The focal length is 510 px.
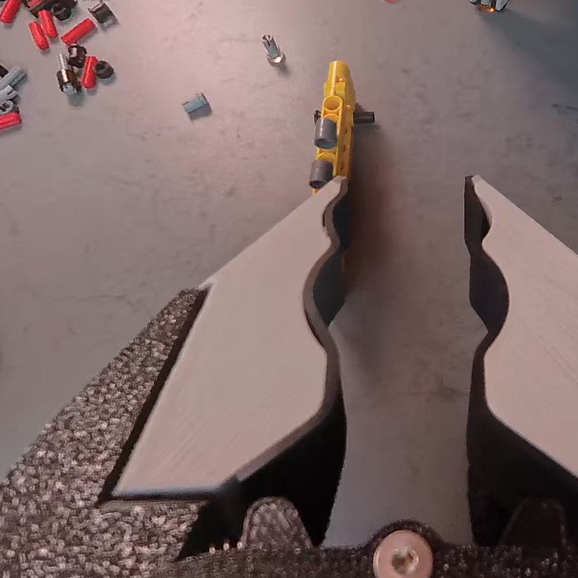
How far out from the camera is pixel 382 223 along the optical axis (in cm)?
18.9

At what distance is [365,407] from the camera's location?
171mm

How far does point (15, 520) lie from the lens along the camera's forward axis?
0.072 meters

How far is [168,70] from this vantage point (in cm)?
24.2

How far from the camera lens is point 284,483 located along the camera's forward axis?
0.072m

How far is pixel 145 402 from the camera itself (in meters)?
0.082

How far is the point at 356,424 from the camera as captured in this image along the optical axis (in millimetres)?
171

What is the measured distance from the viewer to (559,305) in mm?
83

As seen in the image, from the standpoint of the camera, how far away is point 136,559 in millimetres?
65
